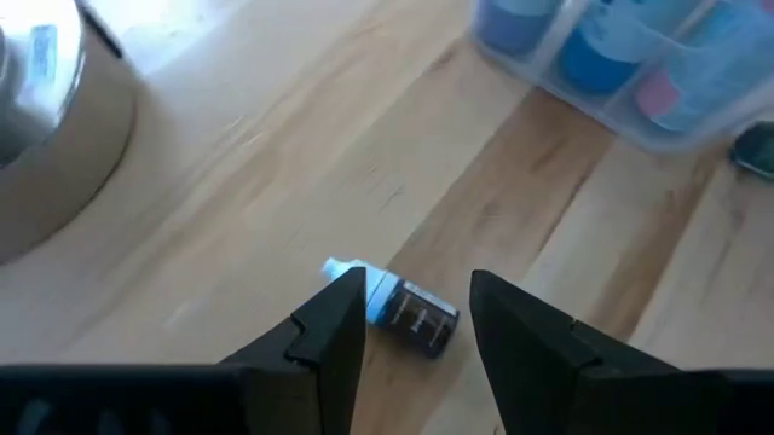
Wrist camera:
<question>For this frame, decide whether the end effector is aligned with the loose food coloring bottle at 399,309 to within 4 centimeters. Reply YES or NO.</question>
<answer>YES</answer>
